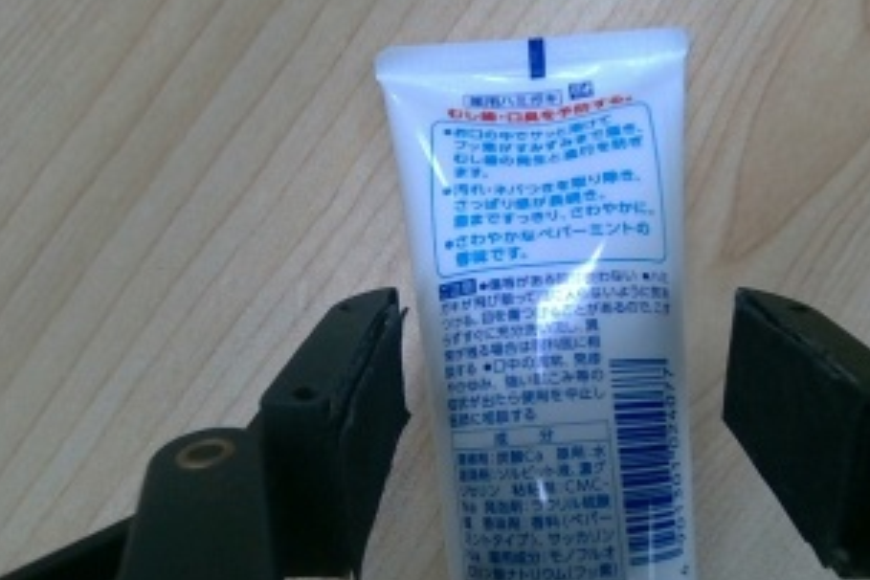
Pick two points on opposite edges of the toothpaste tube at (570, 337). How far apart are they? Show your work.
True span ≈ 4.4 cm
Edge pixels: (423, 340), (684, 335)
Apparent span = √((684 − 423)² + (340 − 335)²) = 261 px
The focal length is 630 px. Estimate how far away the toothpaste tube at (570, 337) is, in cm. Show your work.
Distance = focal length × true span ÷ apparent span = 630 × 4.4 ÷ 261 = 10.6 cm
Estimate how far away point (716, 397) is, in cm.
12.7
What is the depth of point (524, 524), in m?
0.101
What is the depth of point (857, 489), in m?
0.070
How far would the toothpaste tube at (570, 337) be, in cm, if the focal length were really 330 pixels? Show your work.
Distance = focal length × true span ÷ apparent span = 330 × 4.4 ÷ 261 = 5.6 cm
